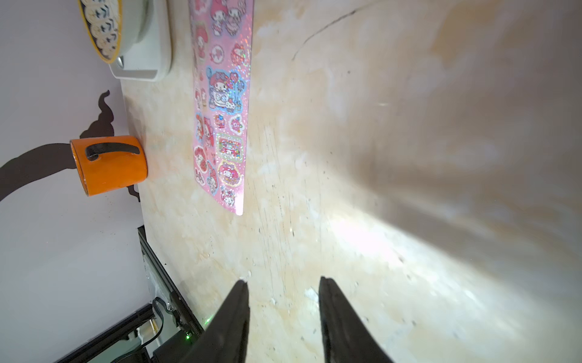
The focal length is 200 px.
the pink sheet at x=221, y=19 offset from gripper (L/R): 4.9 cm left
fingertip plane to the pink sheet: 12.5 cm
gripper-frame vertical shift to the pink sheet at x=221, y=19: 11.7 cm up
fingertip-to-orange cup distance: 36.4 cm
